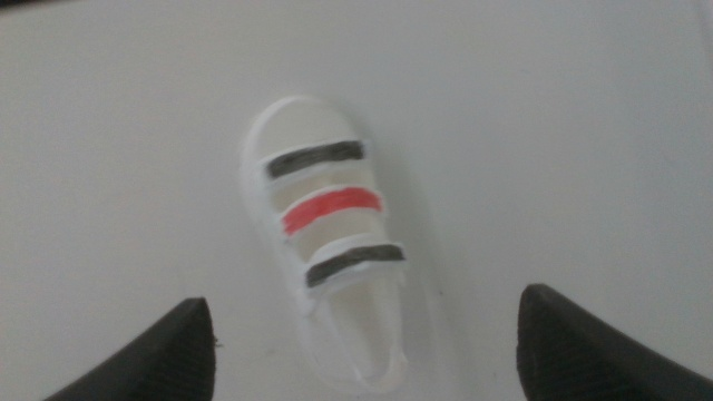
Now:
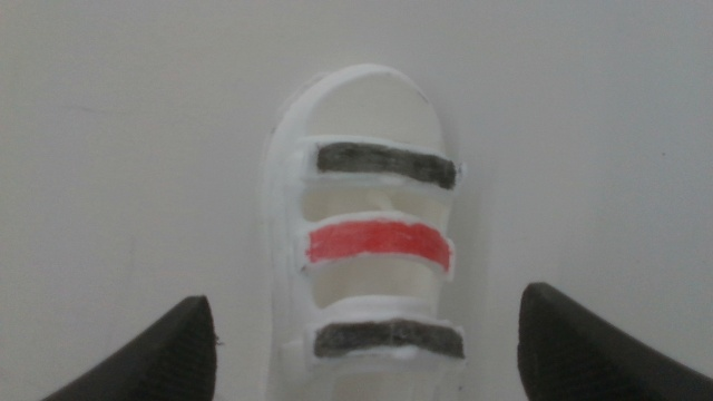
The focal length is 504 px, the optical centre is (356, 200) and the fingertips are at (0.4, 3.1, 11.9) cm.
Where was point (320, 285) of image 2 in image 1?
[301, 247]
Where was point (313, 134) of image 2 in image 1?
[262, 157]
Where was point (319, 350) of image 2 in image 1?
[310, 284]
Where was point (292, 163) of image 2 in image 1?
[256, 180]
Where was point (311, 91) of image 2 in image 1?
[252, 131]
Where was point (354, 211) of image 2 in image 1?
[305, 194]
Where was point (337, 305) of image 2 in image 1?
[314, 255]
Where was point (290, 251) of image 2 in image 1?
[275, 235]
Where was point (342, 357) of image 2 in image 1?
[324, 282]
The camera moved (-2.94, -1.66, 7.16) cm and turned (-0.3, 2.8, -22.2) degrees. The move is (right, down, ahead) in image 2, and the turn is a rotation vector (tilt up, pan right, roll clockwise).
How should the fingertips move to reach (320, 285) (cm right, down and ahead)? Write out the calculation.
In image 1: (301, 247)
Lens distortion: small
With the camera's turn undone = (301, 247) rotated by (0.3, -2.8, 22.2) degrees = (263, 216)
Parallax in y = 216 - 285 = -69 px
Pixels from centre = 216 - 200 = 16 px
Depth = (focal length * move down - pixels from centre * move ahead) / parallax = (504 * (-1.66) - 16 * 7.16) / (-69) = (-836.64 - 114.56) / (-69) = -951.2 / (-69) = 13.8 cm
Right of the camera = (x - centre x) * depth / focal length = (320 - 356) * 13.8 / 504 = -1.0 cm
Down from the camera = (y - centre y) * depth / focal length = (285 - 200) * 13.8 / 504 = 2.3 cm
Offset = (right, down, depth) - fingertips = (-1.0, 2.3, 13.8) - (0.4, 3.1, 11.9) = (-1.4, -0.8, 1.9) cm
Between the fingers? no
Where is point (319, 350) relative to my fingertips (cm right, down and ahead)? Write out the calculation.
In image 1: (310, 284)
Lens distortion: small
With the camera's turn undone = (310, 284) rotated by (0.3, -2.8, 22.2) degrees = (258, 253)
Parallax in y = 253 - 350 = -97 px
Pixels from centre = 253 - 200 = 53 px
Depth = (focal length * move down - pixels from centre * move ahead) / parallax = (504 * (-1.66) - 53 * 7.16) / (-97) = (-836.64 - 379.48) / (-97) = -1216.12 / (-97) = 12.5 cm
Right of the camera = (x - centre x) * depth / focal length = (319 - 356) * 12.5 / 504 = -0.9 cm
Down from the camera = (y - centre y) * depth / focal length = (350 - 200) * 12.5 / 504 = 3.7 cm
Offset = (right, down, depth) - fingertips = (-0.9, 3.7, 12.5) - (0.4, 3.1, 11.9) = (-1.3, 0.6, 0.6) cm
Between the fingers? yes
